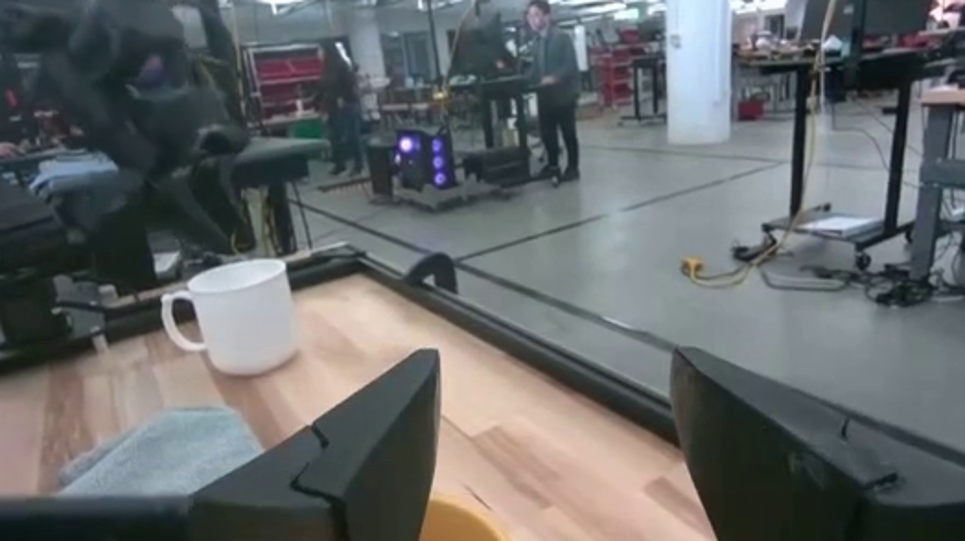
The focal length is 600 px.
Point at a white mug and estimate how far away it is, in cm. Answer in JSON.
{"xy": [236, 293], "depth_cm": 51.6}
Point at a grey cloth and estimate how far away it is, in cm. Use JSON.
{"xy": [162, 459], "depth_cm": 38.6}
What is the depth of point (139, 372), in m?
0.585
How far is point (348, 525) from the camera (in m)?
0.062
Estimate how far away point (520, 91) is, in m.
5.054
